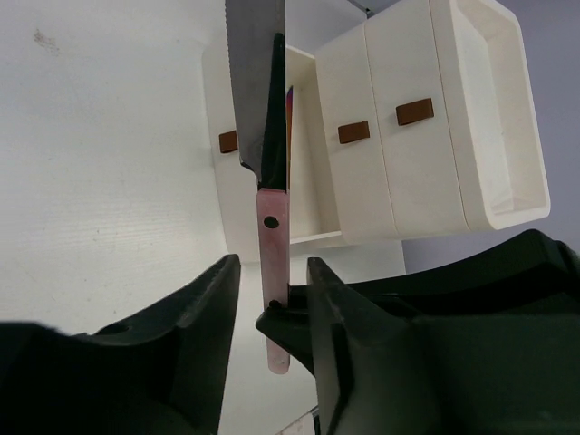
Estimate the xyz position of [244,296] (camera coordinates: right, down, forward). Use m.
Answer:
(-0.051, 0.088, 0.427)

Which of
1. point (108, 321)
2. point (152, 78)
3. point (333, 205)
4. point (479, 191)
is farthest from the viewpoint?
point (333, 205)

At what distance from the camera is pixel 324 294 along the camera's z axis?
98 mm

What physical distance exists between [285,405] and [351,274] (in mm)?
237

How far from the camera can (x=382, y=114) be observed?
0.407m

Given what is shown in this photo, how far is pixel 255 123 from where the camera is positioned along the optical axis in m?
0.123

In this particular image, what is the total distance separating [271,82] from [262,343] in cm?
37.8

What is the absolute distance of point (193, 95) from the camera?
41.0 cm

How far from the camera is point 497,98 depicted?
19.19 inches

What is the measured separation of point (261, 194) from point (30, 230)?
0.806ft

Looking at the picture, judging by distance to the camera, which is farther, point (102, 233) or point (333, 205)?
point (333, 205)

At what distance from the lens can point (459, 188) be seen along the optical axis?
362 mm

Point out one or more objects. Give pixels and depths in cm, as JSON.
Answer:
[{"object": "pink handle", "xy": [270, 227], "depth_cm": 13.8}]

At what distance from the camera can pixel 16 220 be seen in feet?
0.895

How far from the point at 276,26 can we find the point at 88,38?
0.312 metres

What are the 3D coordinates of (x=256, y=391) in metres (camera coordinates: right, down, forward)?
(-0.035, 0.201, 0.421)

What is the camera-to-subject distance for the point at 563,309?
4.49 inches

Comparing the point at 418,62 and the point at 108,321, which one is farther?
the point at 418,62
